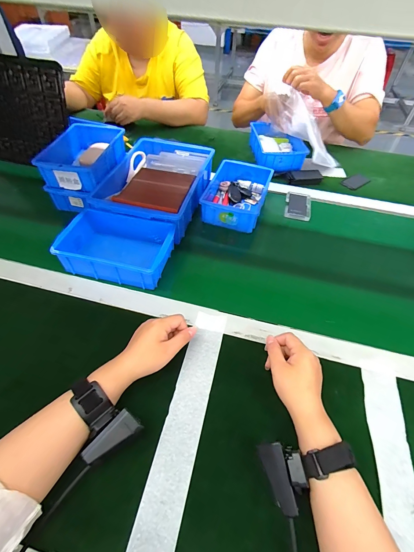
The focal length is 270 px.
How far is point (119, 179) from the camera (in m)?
0.62
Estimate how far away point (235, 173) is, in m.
0.64
